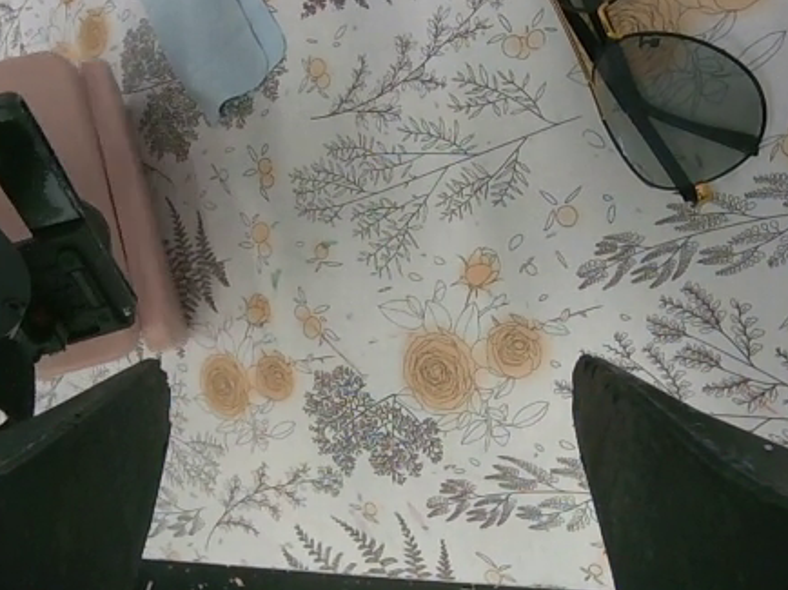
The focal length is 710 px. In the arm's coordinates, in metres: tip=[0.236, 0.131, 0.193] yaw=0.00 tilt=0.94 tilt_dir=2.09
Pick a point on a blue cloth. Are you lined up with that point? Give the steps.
Blue cloth: at (202, 8)
Going straight down, the gripper lands at: (617, 296)
Offset right in the image ≈ -0.228 m
Offset up in the image ≈ 0.152 m
Image right, in the arm's axes = (cos(yaw), sin(yaw)) = (cos(0.00), sin(0.00)) = (1.000, 0.000)
Image up, in the arm's axes = (-sin(yaw), cos(yaw)) = (0.000, 1.000)
Move = offset right · image right + offset up · image up = -0.228 · (1.000, 0.000) + 0.152 · (0.000, 1.000) = (-0.228, 0.152) m
New position = tip + move = (0.236, 0.131) + (-0.228, 0.152) = (0.008, 0.283) m
Distance to move = √((-0.228)² + 0.152²) = 0.274 m
Lined up (within 0.02 m)? 0.274 ≥ 0.02, so no
